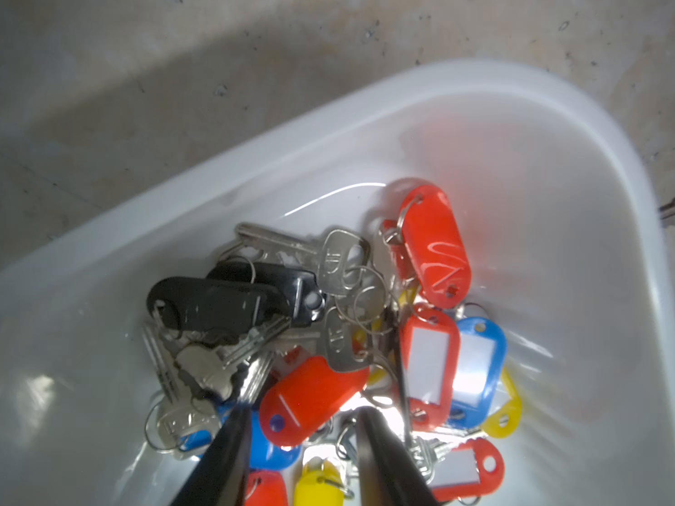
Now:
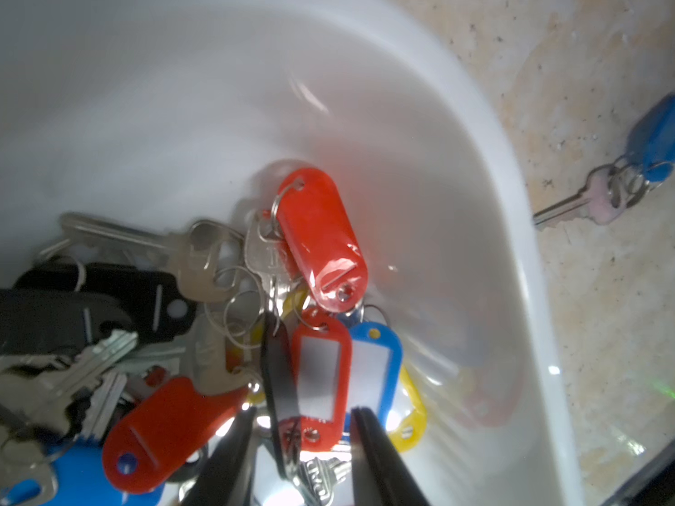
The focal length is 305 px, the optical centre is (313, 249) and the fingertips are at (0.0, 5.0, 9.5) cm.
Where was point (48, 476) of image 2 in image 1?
[216, 429]
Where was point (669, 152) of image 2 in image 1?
out of view
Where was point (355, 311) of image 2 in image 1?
[457, 308]
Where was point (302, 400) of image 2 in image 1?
[411, 384]
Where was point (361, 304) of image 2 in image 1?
[463, 302]
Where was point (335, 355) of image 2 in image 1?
[443, 344]
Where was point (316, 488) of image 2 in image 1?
[418, 464]
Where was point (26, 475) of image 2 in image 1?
[201, 427]
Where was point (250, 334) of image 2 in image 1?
[374, 323]
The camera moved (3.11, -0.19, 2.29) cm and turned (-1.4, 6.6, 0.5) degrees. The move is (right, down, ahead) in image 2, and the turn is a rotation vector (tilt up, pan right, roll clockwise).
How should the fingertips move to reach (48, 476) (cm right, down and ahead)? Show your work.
Same point in image 1: (216, 429)
Lens distortion: small
Without the rotation = (216, 429) rotated by (1.4, -6.6, -0.5) degrees = (179, 428)
Disparity in x = 179 - 48 = 131 px
Pixels from centre = 179 - 313 = -134 px
Depth = (focal length * move right - pixels from centre * move ahead) / disparity = (305 * 3.11 - (-134) * 2.29) / 131 = (948.55 - (-306.86)) / 131 = 1255.41 / 131 = 9.6 cm
Right of the camera ≈ -8.4 cm
Down from the camera ≈ 6.7 cm
Offset = (right, down, depth) - fingertips = (-8.4, 6.7, 9.6) - (0.0, 5.0, 9.5) = (-8.4, 1.7, 0.1) cm
Between the fingers? no
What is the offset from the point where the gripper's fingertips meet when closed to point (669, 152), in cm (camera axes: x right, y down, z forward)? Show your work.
Same point in image 1: out of view, so can't triangulate
Depth ≈ 14.4 cm
Right of the camera ≈ 16.9 cm
Down from the camera ≈ -4.3 cm
Offset = (right, down, depth) - fingertips = (16.9, -4.3, 14.4) - (0.0, 5.0, 9.5) = (16.9, -9.3, 4.9) cm
Between the fingers? no
